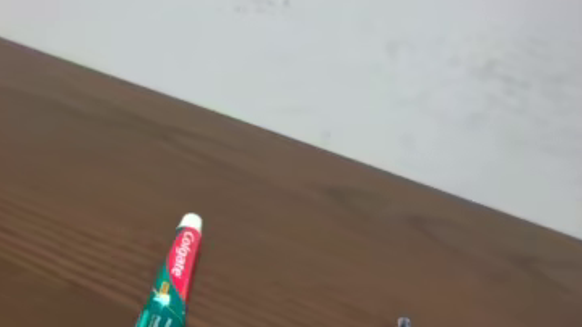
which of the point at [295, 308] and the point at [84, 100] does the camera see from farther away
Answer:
The point at [84, 100] is farther.
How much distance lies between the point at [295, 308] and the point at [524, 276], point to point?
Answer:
About 25.6 centimeters.
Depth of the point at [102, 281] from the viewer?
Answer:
That's 33.8 centimeters.
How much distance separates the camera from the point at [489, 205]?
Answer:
I'd estimate 61.7 centimeters.
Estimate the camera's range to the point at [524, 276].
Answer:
It's about 50.0 centimeters away.
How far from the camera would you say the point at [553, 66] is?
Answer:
Approximately 54.7 centimeters.
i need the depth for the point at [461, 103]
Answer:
58.0 centimeters, roughly.
